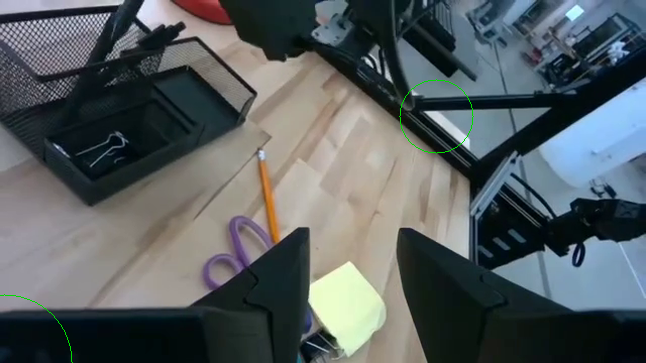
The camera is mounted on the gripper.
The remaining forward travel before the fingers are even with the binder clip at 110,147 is 19.9 centimeters.
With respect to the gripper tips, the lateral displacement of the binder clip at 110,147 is 21.2 centimeters left.
